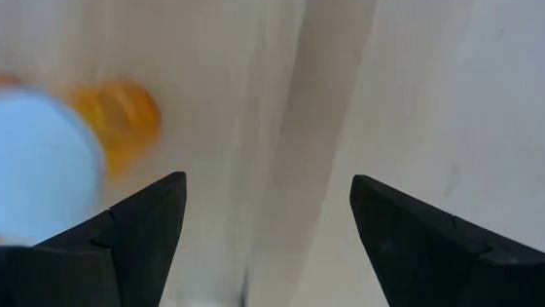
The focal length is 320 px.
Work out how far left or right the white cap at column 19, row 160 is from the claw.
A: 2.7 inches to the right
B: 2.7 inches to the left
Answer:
B
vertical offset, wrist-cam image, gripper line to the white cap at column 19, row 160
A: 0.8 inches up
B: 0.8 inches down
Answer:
A
